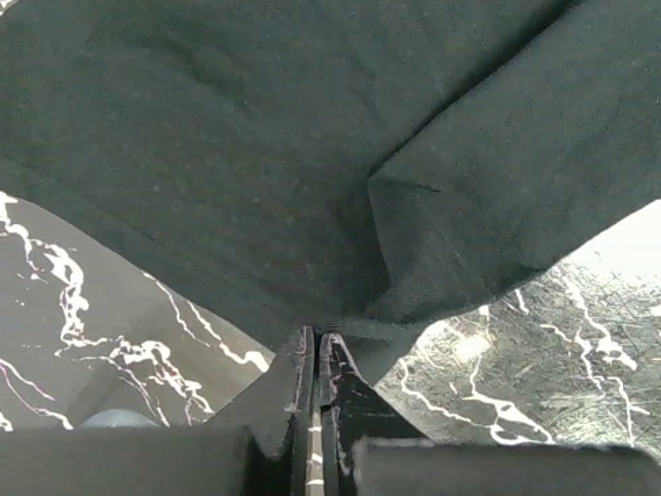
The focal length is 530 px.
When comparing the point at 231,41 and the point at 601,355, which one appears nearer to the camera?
the point at 231,41

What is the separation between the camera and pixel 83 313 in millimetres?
321

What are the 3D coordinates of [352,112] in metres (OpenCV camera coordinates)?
(0.011, -0.066, 0.263)

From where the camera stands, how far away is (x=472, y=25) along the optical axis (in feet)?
0.795

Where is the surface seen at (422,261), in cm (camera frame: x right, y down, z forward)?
(4.6, 0.7, 26.8)

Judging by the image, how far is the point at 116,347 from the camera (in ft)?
1.070

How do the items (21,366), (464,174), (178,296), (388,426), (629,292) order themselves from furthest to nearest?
1. (21,366)
2. (178,296)
3. (629,292)
4. (464,174)
5. (388,426)

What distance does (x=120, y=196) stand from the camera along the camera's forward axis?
293 mm

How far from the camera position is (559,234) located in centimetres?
25.9

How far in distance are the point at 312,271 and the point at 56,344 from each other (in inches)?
6.90

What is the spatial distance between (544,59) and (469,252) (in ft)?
0.306

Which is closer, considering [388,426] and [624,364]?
[388,426]

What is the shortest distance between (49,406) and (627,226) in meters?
0.368

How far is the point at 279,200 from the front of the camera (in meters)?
0.283

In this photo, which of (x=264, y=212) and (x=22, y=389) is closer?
(x=264, y=212)

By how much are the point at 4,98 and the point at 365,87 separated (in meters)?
0.183

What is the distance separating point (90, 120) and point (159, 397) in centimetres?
17.3

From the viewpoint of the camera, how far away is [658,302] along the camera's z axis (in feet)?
0.916

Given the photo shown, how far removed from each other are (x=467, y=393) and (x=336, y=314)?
0.299 feet

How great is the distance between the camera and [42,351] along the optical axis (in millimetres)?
334

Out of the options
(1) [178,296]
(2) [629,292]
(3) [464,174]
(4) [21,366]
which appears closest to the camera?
(3) [464,174]

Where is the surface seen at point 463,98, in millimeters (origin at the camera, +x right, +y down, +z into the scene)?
(61, -69, 249)

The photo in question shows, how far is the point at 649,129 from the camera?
0.779 ft
